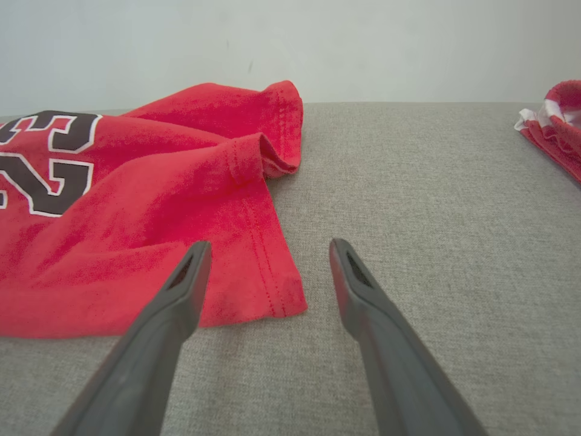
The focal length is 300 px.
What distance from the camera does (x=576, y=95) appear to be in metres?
0.223

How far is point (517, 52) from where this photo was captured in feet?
1.498

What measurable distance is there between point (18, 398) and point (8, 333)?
0.037 m

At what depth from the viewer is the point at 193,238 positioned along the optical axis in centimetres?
16.9

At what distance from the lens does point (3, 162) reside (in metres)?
0.195

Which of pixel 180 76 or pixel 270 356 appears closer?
pixel 270 356

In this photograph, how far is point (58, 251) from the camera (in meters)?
0.168

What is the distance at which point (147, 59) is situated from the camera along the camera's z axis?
1.711 feet

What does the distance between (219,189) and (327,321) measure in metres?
0.094

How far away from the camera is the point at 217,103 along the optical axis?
0.230 meters

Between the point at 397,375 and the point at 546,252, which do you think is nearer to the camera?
the point at 397,375

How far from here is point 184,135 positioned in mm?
211

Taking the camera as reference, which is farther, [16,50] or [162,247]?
[16,50]

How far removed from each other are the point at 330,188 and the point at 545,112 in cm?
17.9

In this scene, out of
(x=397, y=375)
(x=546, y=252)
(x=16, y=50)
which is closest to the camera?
(x=397, y=375)

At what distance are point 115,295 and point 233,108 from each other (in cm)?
15.7

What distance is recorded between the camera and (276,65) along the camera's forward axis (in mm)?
507

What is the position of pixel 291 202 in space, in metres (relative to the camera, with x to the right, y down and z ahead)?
(0.000, -0.010, 0.199)

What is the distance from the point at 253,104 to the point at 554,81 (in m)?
0.515

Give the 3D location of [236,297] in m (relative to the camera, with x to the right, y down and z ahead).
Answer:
(-0.026, 0.038, 0.141)

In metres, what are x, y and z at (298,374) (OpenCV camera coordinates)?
(0.003, 0.066, 0.120)

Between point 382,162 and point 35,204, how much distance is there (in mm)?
254

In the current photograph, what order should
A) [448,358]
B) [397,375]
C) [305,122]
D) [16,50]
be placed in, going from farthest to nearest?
1. [16,50]
2. [305,122]
3. [448,358]
4. [397,375]
